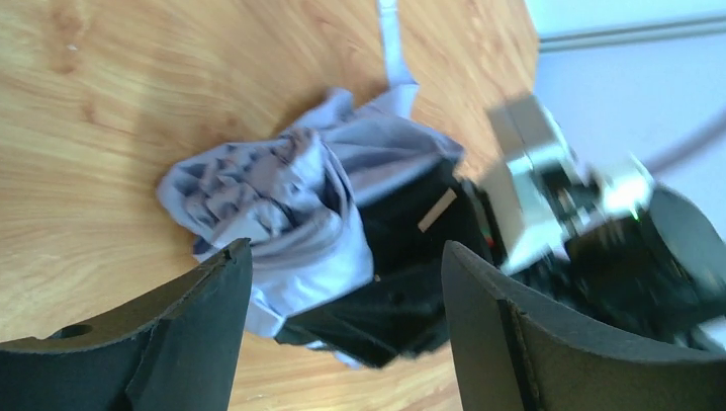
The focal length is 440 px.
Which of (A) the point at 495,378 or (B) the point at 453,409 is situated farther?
(B) the point at 453,409

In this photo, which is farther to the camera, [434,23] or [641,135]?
[641,135]

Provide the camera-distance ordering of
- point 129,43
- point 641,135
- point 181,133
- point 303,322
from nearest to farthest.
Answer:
point 129,43 < point 181,133 < point 303,322 < point 641,135

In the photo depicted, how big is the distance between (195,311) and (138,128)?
141mm

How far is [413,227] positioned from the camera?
9.85 inches

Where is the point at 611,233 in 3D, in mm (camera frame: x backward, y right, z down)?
(-228, 128, 14)

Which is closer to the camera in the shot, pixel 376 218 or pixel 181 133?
pixel 181 133

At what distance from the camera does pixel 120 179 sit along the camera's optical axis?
19.5cm

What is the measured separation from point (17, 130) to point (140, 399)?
14.5 centimetres

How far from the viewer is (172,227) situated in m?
0.219

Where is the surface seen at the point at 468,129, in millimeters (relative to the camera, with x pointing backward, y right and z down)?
(-569, 136, -99)

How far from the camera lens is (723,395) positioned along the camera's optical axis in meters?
0.044

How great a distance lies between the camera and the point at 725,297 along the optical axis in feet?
0.679

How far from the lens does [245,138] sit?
0.836ft

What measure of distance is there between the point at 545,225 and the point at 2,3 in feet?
0.762

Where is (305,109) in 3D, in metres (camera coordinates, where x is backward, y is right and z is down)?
(-0.299, -0.040, -0.066)

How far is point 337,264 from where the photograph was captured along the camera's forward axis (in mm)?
203

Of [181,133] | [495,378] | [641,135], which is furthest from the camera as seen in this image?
[641,135]

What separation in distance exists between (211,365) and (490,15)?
635mm

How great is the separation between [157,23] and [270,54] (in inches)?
2.98

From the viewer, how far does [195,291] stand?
9.6cm

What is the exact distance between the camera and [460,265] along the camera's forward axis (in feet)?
0.416

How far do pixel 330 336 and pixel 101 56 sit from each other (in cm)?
18.2
